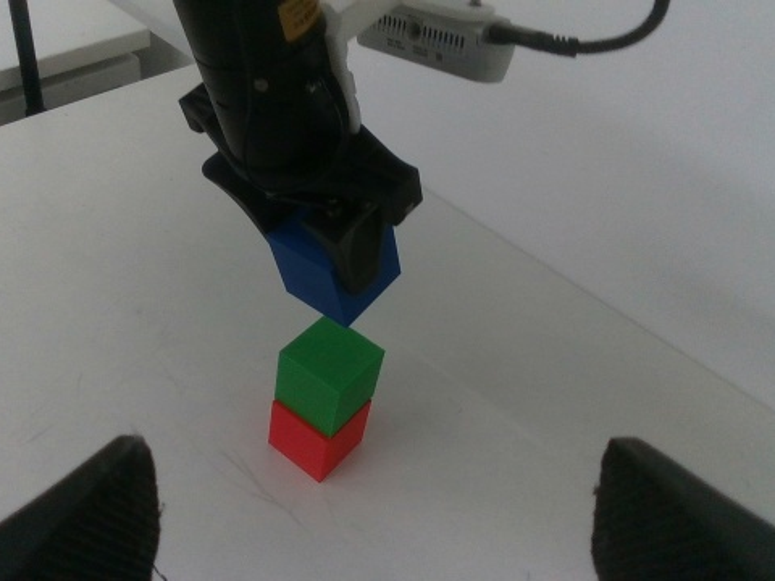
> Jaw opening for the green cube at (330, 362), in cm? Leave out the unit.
6.7
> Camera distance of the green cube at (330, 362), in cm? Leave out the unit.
46.8
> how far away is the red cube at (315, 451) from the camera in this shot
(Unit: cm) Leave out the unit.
51.4
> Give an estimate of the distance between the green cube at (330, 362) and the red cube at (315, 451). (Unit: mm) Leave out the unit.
81
